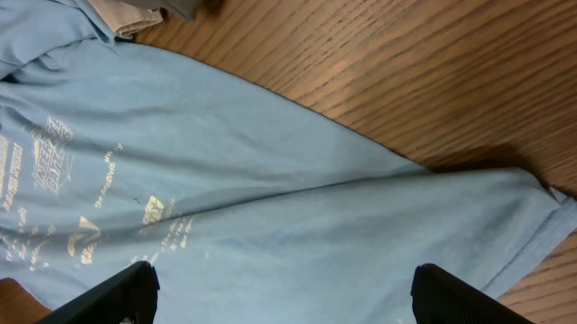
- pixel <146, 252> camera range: 350 millimeters
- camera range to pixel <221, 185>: 291 millimeters
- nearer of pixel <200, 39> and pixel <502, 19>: Pixel <502, 19>
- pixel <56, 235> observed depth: 390 millimeters
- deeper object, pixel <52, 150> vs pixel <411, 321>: Pixel <52, 150>
